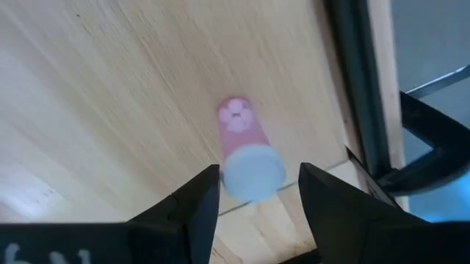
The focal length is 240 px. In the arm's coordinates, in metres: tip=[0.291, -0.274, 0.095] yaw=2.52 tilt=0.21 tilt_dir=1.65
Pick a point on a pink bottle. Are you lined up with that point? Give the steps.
Pink bottle: at (246, 149)
Spot straight below the gripper: (259, 173)
Error right in the picture ~ -0.007 m
Error up in the picture ~ 0.015 m
Picture right, in the arm's axes = (cos(yaw), sin(yaw)) = (cos(2.52), sin(2.52)) = (-0.813, 0.582)
Picture up, in the arm's axes = (-sin(yaw), cos(yaw)) = (-0.582, -0.813)
Move = error right * picture right + error up * picture up = -0.007 * (-0.813, 0.582) + 0.015 * (-0.582, -0.813) = (-0.003, -0.016) m
New position = tip + move = (0.291, -0.274) + (-0.003, -0.016) = (0.288, -0.290) m
Length of the move = sqrt((-0.003)**2 + (-0.016)**2) = 0.016 m
Lined up (within 0.02 m)? 0.016 < 0.02, so yes
